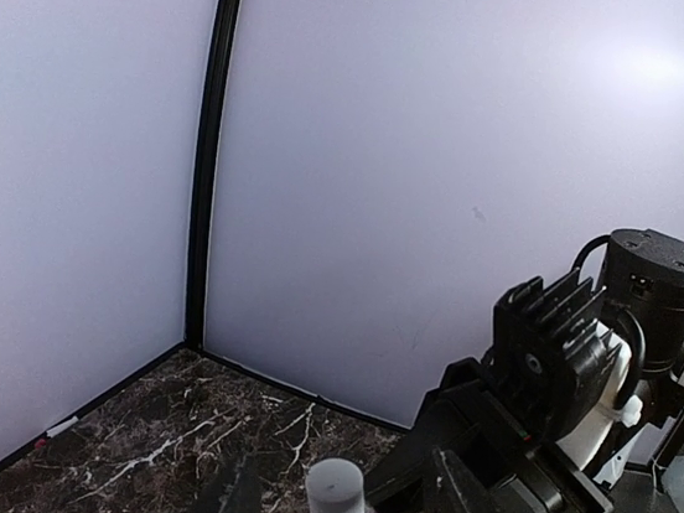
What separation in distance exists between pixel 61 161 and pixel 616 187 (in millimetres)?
809

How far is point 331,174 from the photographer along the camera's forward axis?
712 mm

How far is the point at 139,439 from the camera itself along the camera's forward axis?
1.857 feet

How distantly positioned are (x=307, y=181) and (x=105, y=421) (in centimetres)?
53.2

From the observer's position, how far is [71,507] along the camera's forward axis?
1.350 ft

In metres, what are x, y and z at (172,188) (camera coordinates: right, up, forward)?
(-0.311, 0.124, 0.735)

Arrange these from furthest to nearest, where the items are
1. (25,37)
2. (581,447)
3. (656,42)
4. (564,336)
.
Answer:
(656,42)
(25,37)
(581,447)
(564,336)

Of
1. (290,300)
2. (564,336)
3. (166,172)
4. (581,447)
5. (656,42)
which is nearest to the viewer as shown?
(564,336)

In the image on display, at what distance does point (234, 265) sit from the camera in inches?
32.66

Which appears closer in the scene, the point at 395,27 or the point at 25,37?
the point at 25,37

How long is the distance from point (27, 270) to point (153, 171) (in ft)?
0.92

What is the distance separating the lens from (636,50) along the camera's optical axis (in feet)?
1.60

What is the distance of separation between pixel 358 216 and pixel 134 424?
510 millimetres

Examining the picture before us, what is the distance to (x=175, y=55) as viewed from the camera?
631 millimetres

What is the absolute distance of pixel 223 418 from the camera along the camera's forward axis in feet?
2.17

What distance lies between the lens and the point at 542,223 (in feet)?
2.00

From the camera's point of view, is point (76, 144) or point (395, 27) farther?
point (395, 27)

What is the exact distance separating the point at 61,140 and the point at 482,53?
0.62m

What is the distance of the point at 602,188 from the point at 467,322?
12.28 inches

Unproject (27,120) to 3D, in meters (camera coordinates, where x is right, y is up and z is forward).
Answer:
(-0.394, 0.169, 0.414)

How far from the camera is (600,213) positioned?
57.3 centimetres

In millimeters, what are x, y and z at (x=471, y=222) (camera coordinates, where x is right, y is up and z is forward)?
(204, 53, 650)

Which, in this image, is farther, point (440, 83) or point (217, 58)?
point (217, 58)
